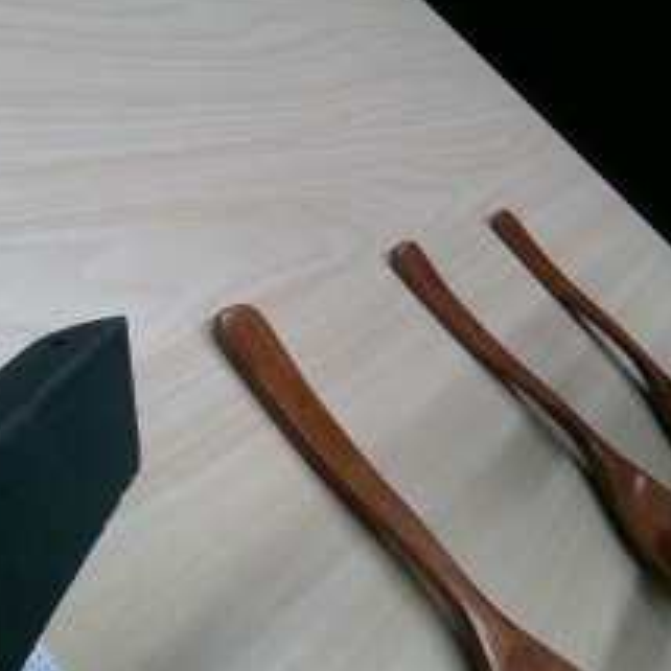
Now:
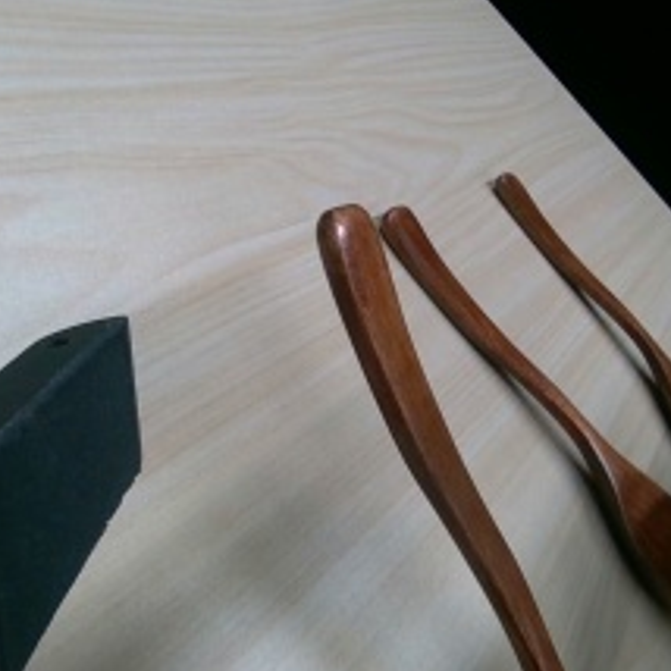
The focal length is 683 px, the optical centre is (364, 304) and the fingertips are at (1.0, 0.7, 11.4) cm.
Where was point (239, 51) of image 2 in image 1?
[262, 115]
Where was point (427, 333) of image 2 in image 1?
[436, 349]
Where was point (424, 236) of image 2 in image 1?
[430, 266]
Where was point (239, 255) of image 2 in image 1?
[273, 286]
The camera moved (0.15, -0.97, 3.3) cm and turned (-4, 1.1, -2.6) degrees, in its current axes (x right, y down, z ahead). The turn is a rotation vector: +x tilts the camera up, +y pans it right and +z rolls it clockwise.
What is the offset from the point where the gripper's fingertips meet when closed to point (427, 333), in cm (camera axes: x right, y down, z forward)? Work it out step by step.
Same point in image 1: (436, 349)
Lens distortion: small
With the camera's turn undone = (436, 349) rotated by (4, -1.1, 2.6) degrees = (422, 304)
Disparity in y = 304 - 333 = -29 px
Pixels from centre = 304 - 304 = 0 px
Depth = (focal length × move down - pixels from centre × move ahead) / disparity = (683 × (-0.97) - 0 × 3.3) / (-29) = (-662.51 - 0) / (-29) = -662.51 / (-29) = 22.8 cm
Right of the camera = (x - centre x) × depth / focal length = (427 - 364) × 22.8 / 683 = 2.1 cm
Down from the camera = (y - centre y) × depth / focal length = (333 - 304) × 22.8 / 683 = 1.0 cm
Offset = (right, down, depth) - fingertips = (2.1, 1.0, 22.8) - (1.0, 0.7, 11.4) = (1.1, 0.3, 11.4) cm
Would closing now pinch that exact spot? no
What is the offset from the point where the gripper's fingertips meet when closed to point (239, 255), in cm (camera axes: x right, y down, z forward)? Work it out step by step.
Same point in image 1: (273, 286)
Lens distortion: small
With the camera's turn undone = (273, 286) rotated by (4, -1.1, 2.6) degrees = (261, 234)
Disparity in x = 261 - 239 = 22 px
Pixels from centre = 261 - 364 = -103 px
Depth = (focal length × move right - pixels from centre × move ahead) / disparity = (683 × 0.15 - (-103) × 3.3) / 22 = (102.45 - (-339.9)) / 22 = 442.35 / 22 = 20.1 cm
Right of the camera = (x - centre x) × depth / focal length = (239 - 364) × 20.1 / 683 = -3.7 cm
Down from the camera = (y - centre y) × depth / focal length = (255 - 304) × 20.1 / 683 = -1.4 cm
Offset = (right, down, depth) - fingertips = (-3.7, -1.4, 20.1) - (1.0, 0.7, 11.4) = (-4.7, -2.1, 8.7) cm
Would closing now pinch that exact spot? no
